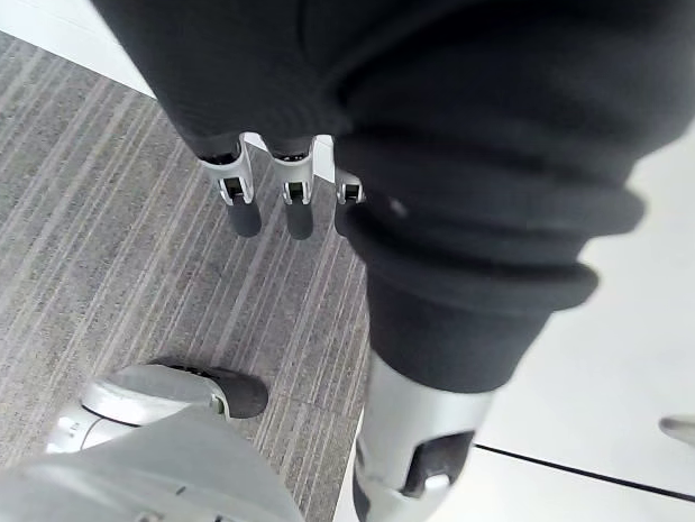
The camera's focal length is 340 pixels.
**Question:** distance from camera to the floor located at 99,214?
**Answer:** 0.550 metres or so.

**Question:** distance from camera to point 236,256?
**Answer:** 0.592 metres or so.

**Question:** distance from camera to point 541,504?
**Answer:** 0.223 metres or so.

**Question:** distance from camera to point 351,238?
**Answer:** 0.072 metres or so.

